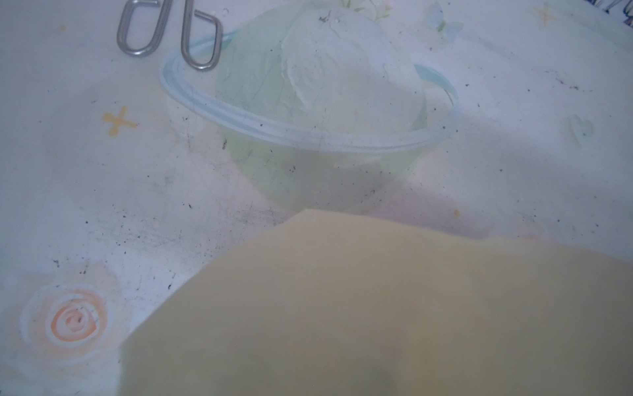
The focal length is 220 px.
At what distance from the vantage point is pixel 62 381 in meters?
0.144

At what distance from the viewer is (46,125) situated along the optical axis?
16.2cm

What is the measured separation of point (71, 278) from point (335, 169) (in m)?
0.204

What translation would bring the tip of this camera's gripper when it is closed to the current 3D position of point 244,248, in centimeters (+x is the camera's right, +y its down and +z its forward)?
(-4.8, -1.0, 7.4)

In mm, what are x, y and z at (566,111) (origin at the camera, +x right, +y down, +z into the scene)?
(294, -84, 253)

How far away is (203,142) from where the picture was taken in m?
0.179

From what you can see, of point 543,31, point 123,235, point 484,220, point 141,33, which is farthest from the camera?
point 543,31

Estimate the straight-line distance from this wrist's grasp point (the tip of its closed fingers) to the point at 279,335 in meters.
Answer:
0.044

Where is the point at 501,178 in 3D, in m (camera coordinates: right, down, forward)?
(0.195, -0.012, 0.224)

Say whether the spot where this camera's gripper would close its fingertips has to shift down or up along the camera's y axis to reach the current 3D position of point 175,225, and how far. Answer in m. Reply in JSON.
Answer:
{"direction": "up", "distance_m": 0.026}

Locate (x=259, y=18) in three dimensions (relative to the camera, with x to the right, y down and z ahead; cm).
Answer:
(-4.4, -14.7, 20.3)

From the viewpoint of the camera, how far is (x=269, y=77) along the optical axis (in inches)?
7.73

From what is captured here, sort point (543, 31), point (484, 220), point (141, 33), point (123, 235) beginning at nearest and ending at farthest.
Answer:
point (123, 235)
point (141, 33)
point (484, 220)
point (543, 31)

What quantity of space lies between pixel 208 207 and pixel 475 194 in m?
0.245

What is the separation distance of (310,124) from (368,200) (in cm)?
8.1

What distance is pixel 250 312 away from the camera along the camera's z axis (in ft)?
0.458

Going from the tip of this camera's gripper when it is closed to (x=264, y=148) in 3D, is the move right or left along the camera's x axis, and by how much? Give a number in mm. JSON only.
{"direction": "left", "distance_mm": 36}

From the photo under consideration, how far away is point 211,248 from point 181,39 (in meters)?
0.163

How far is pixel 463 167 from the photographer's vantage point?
0.716 feet

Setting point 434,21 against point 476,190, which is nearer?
point 476,190

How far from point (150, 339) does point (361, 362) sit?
15.0 cm

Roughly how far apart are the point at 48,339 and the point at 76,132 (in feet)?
0.436

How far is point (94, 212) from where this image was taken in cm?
16.0

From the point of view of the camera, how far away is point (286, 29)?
0.206 meters

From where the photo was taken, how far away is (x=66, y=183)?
159 millimetres

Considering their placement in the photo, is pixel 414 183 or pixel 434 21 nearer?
pixel 414 183
